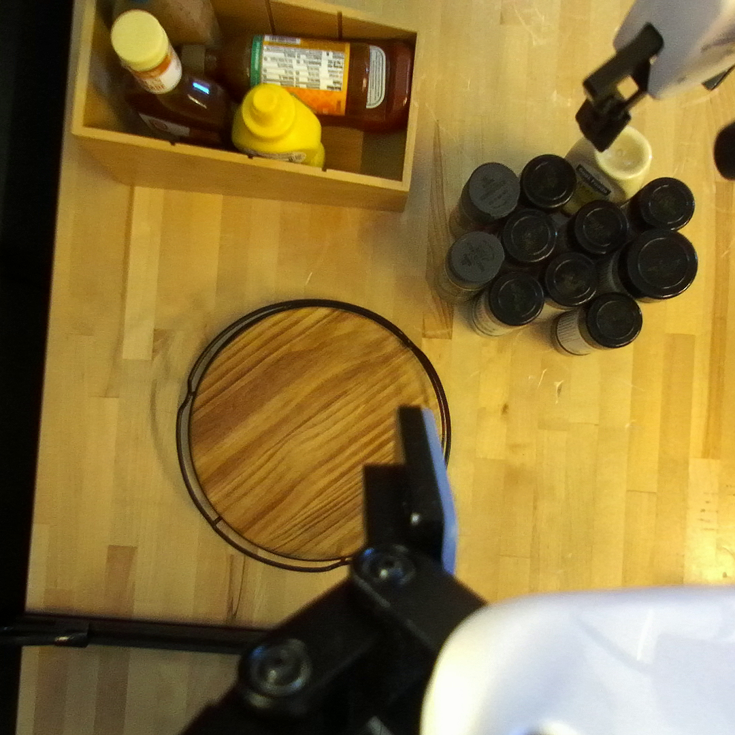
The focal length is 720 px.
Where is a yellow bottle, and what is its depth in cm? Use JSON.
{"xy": [275, 123], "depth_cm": 53.8}
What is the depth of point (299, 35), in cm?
63.4
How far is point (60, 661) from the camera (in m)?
0.669
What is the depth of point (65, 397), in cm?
67.7
